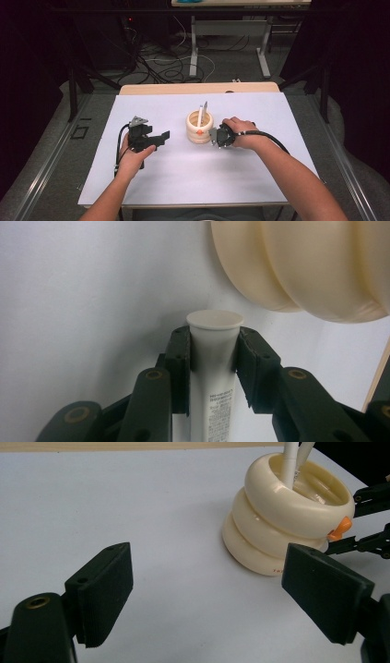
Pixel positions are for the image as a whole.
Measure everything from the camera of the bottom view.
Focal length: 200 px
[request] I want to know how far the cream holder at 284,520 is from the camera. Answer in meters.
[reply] About 0.166 meters.
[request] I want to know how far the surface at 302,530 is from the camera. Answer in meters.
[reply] About 0.165 meters.
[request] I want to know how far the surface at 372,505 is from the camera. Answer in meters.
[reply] About 0.207 meters.
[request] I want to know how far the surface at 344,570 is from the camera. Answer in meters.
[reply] About 0.074 meters.
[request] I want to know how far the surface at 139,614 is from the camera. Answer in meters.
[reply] About 0.172 meters.
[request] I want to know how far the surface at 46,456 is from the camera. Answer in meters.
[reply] About 0.266 meters.
